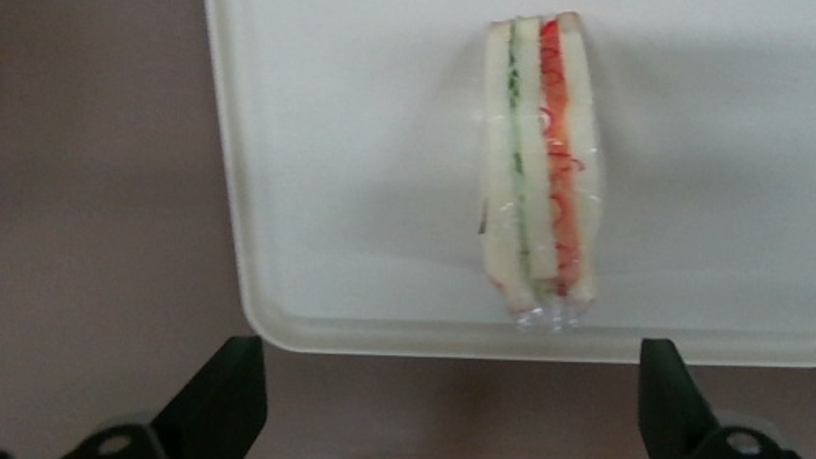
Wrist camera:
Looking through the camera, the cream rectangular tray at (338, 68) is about 343 millimeters away.
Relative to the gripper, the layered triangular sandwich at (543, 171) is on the right.
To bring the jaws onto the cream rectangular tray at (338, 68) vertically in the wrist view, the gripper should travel 61 millimeters up.
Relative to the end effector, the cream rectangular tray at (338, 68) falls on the left.
